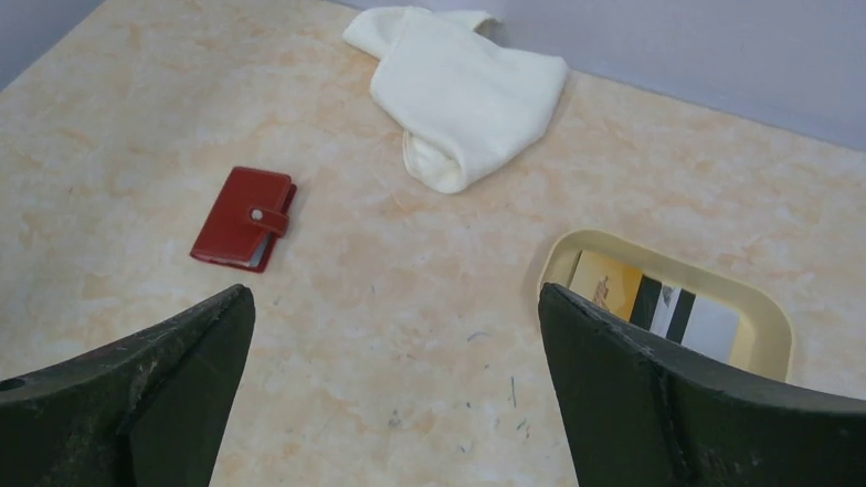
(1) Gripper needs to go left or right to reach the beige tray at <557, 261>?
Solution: right
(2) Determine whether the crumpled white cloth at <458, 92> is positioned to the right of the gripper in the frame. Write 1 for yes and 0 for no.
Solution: 1
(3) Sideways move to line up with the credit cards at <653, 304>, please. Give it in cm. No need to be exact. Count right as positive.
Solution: 21
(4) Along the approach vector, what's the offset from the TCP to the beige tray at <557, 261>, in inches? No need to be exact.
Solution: 7
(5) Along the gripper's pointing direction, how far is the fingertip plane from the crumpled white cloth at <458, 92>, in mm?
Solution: 369
